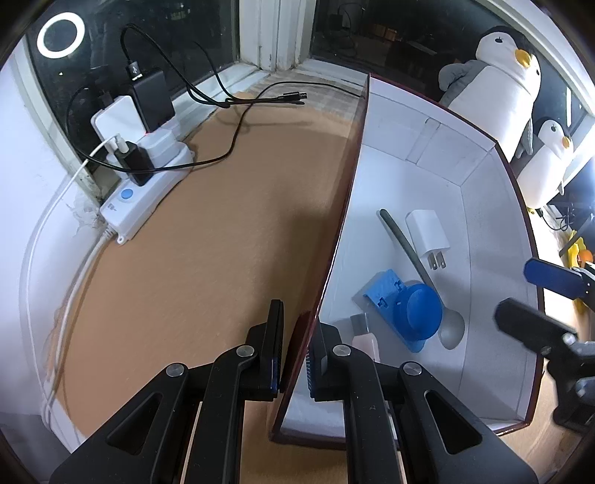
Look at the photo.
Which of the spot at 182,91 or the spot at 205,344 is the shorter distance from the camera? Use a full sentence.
From the camera's viewpoint, the closer of the spot at 182,91 and the spot at 205,344 is the spot at 205,344.

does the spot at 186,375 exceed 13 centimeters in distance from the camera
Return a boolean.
false

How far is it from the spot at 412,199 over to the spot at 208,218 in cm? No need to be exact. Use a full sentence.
In the real scene, the spot at 412,199 and the spot at 208,218 are separated by 23 centimeters, point to point.

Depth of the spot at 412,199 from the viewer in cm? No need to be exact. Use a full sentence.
Looking through the camera, the spot at 412,199 is about 24 centimeters away.

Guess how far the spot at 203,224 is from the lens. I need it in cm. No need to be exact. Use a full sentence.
The spot at 203,224 lies at roughly 21 centimeters from the camera.

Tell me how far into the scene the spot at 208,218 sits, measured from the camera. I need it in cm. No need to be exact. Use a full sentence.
The range from the camera to the spot at 208,218 is 21 centimeters.

